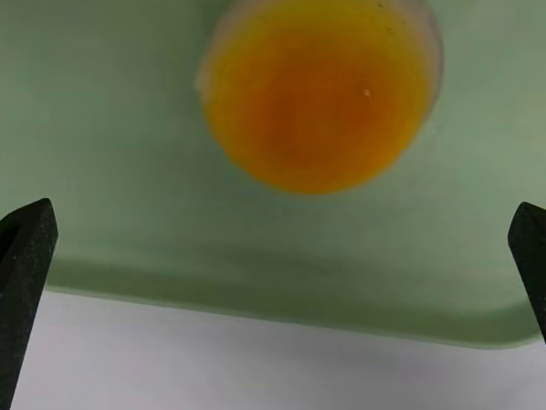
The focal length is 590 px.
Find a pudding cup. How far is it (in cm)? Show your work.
Position in the image: (318, 78)
Endpoints: (212, 39), (421, 123)
Size in the image = sqrt((421 - 212)^2 + (123 - 39)^2) = 225 px
Real size ≈ 5.5 cm
Depth = focal length * real size / size in the image = 590 * 5.5 / 225 = 14.4 cm
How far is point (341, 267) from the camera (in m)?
0.209
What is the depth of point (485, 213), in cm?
19.5
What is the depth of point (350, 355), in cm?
22.8
